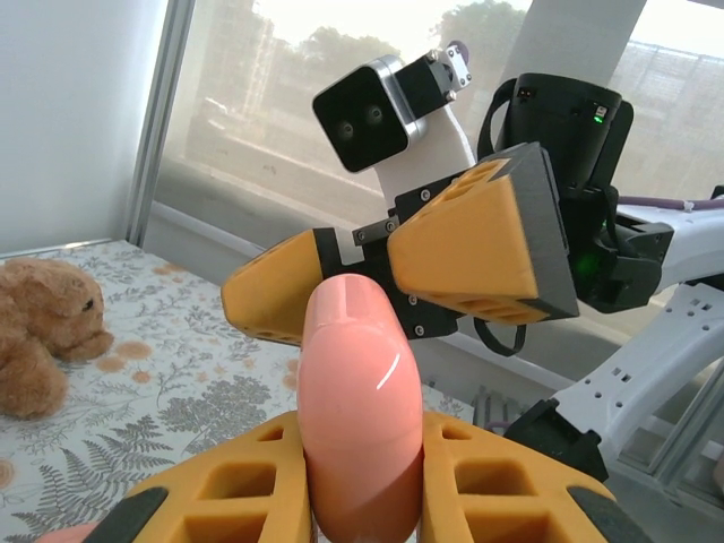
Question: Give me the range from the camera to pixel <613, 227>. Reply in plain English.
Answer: The camera is separated from pixel <613, 227> by 26.4 centimetres.

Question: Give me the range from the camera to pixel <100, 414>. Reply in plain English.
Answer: The camera is separated from pixel <100, 414> by 43.2 centimetres.

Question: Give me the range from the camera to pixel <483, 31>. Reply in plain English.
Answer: The camera is separated from pixel <483, 31> by 71.0 centimetres.

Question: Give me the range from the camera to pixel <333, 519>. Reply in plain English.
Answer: The camera is separated from pixel <333, 519> by 7.1 centimetres.

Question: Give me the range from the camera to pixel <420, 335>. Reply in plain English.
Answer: The camera is separated from pixel <420, 335> by 20.6 centimetres.

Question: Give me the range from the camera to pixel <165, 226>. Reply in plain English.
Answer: The camera is separated from pixel <165, 226> by 94.0 centimetres.

